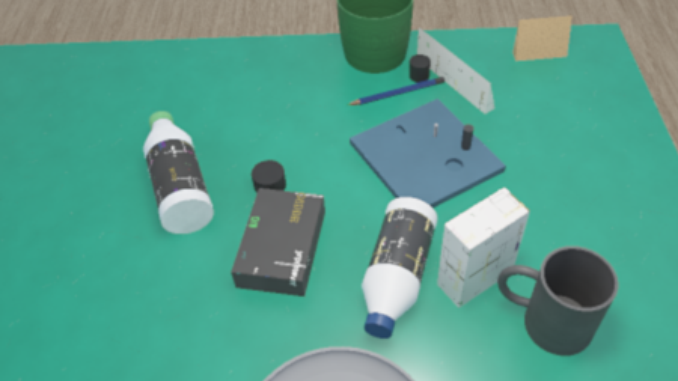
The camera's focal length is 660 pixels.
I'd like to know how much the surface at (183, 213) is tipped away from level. 90 deg
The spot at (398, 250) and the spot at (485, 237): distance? 100 mm
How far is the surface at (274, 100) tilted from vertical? 90 deg
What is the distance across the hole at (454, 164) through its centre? 22 mm
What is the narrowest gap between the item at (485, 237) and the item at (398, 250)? 16 mm
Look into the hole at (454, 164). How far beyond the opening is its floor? 7 mm
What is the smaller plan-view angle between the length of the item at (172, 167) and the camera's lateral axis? 70 deg
